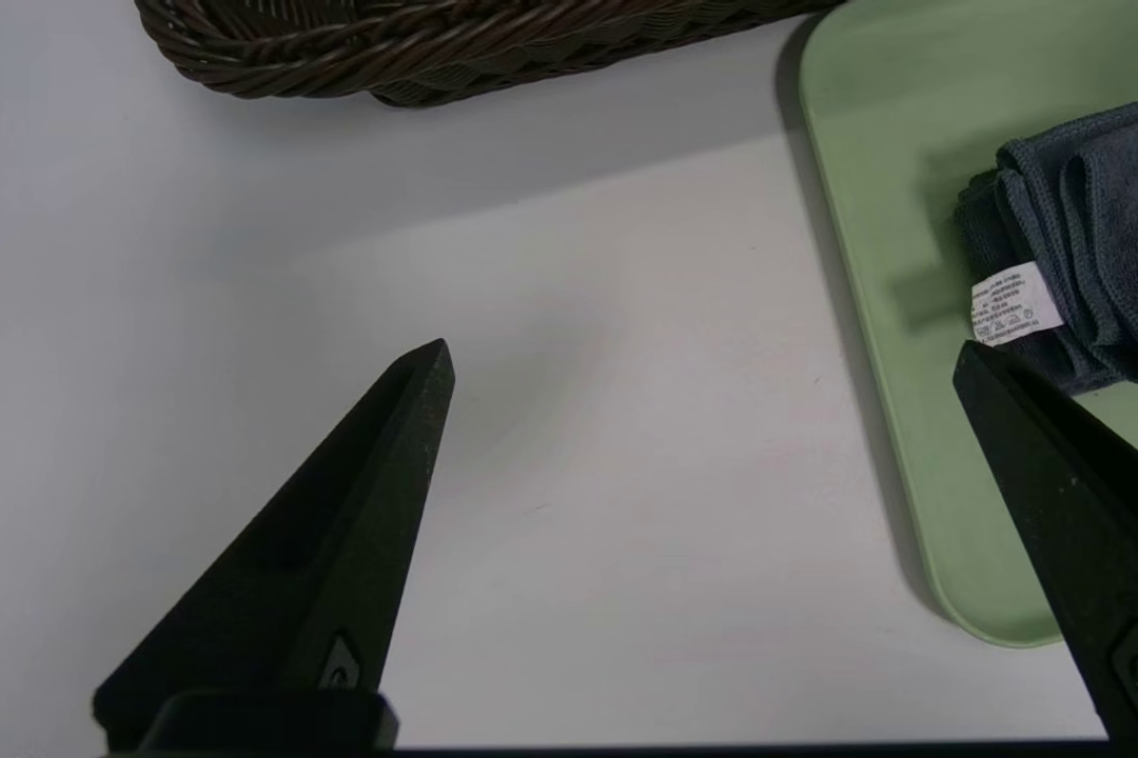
### At what distance from the camera does the white tag at (x=1013, y=301) appear?
(a) 12.3cm (b) 48.4cm (c) 96.0cm (d) 24.4cm
d

### width of the white tag at (x=1013, y=301)?
(a) 5.2cm (b) 1.7cm (c) 0.9cm (d) 2.9cm
d

